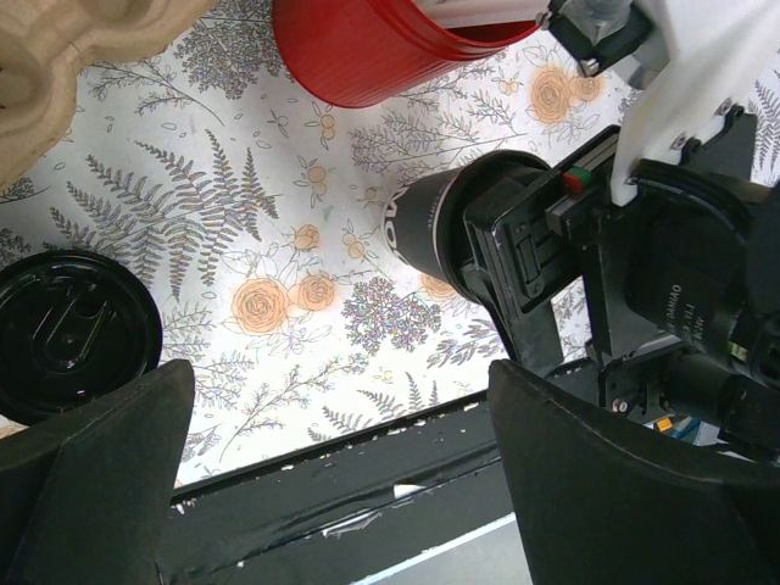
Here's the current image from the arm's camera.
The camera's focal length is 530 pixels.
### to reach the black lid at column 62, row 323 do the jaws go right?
Nope

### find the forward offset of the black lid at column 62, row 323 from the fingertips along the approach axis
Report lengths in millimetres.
Looks like 84 millimetres.

